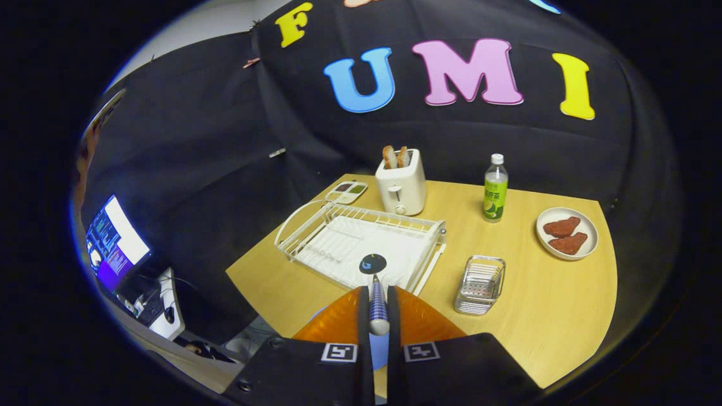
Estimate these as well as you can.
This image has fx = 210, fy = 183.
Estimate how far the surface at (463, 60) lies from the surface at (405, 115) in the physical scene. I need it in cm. 32.5 centimeters
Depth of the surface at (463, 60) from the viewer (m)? 0.444 meters
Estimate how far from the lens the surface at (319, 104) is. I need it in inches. 33.3 inches
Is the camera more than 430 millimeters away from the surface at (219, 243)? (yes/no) yes
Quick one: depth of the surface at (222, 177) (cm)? 92.1 centimeters
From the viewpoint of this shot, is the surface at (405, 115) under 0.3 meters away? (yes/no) no
